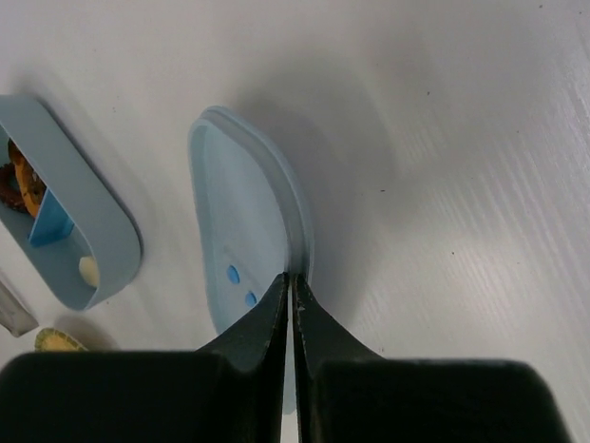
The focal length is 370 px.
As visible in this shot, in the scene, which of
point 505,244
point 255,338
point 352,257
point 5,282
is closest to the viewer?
point 255,338

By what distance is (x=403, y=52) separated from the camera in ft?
0.530

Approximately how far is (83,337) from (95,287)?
0.133 metres

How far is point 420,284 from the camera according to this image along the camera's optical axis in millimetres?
188

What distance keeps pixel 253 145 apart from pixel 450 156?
8.6 cm

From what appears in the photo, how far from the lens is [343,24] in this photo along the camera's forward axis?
17.1 cm

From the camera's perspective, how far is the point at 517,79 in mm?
141

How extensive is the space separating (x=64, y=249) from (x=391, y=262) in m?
0.306

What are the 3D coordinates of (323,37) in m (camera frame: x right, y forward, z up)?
(0.014, 0.177, 0.087)

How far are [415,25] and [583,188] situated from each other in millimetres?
94

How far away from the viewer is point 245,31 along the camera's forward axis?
197 millimetres

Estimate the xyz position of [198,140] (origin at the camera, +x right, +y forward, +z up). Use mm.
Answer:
(-49, 189, 41)

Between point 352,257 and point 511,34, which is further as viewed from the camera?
point 352,257

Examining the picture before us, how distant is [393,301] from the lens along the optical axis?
198 millimetres

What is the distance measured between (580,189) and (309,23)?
0.137 metres

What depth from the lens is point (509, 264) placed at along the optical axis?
16.3cm

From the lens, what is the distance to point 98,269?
0.268 m

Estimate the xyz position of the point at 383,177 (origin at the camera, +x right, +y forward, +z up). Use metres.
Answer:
(0.043, 0.182, 0.022)

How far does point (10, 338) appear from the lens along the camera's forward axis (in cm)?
55.2

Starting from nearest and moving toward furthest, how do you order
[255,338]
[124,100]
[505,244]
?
[255,338], [505,244], [124,100]

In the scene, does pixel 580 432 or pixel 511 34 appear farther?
pixel 580 432

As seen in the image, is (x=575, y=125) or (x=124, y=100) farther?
(x=124, y=100)

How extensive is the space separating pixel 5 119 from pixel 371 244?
282 millimetres
